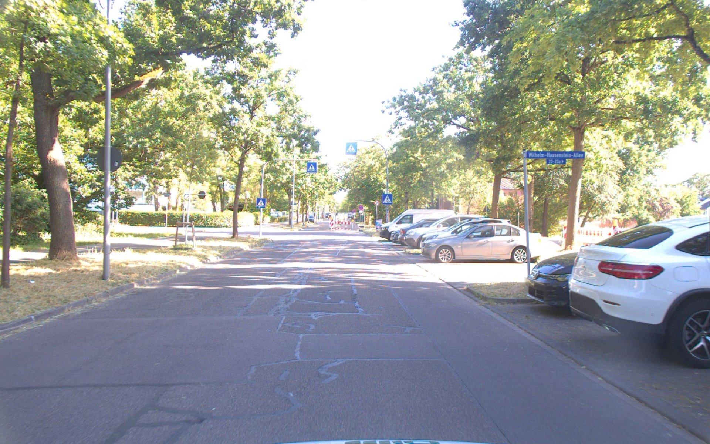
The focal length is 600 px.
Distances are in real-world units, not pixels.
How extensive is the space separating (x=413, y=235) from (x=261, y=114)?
13313mm

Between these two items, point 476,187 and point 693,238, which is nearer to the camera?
point 693,238

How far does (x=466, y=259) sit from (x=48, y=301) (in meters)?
15.6

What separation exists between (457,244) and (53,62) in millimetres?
14307

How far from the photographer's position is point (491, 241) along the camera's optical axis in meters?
21.8

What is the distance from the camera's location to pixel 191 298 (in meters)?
11.6

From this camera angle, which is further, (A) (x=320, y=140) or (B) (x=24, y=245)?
(A) (x=320, y=140)

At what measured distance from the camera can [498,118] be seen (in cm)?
2580

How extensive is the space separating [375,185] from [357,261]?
180 feet

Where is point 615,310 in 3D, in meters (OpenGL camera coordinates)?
(2.89, -1.00, -6.78)

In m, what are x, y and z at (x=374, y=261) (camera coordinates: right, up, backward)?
(0.49, -1.47, -21.39)

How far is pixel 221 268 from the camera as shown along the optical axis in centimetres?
1861

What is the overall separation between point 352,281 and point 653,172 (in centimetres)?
5872

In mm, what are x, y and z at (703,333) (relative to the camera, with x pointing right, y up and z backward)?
(3714, -1186, -6479)

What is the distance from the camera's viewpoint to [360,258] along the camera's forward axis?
22872mm

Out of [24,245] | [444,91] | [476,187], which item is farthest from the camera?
[476,187]

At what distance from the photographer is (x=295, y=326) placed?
27.9 feet

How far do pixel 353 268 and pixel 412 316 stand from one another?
876cm

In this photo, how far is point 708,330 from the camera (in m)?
6.48

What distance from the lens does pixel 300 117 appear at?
3720 cm

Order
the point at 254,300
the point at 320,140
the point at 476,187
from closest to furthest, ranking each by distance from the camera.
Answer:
1. the point at 254,300
2. the point at 320,140
3. the point at 476,187

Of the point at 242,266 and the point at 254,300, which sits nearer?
the point at 254,300

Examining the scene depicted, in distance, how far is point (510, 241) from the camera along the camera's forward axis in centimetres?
2175
